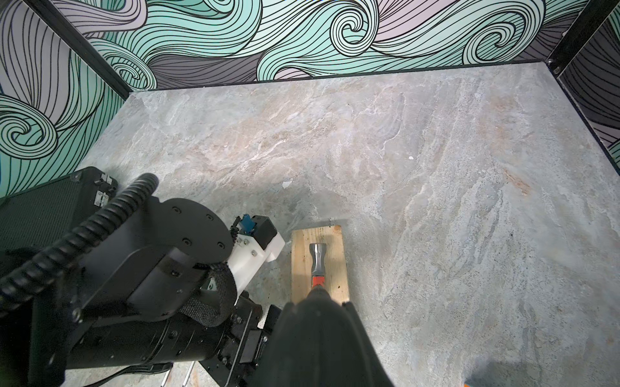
[request] Point (129, 74) — depth, in inches?
[reply] 26.6in.
[request] Measure point (193, 92) to point (263, 201), straight line. Report lengths in inches.
[reply] 17.6in.
[request] What's the camera's distance to point (296, 223), in inches?
[reply] 15.5in.
[request] Of point (193, 92) and point (474, 184), which one is farther from the camera?
[reply] Point (193, 92).
[request] Estimate the distance that separates point (474, 184) and point (453, 92). Report lengths in inches.
[reply] 9.1in.
[request] Tell me how far it is between point (519, 142) and point (129, 74). Report lengths in inches.
[reply] 40.7in.
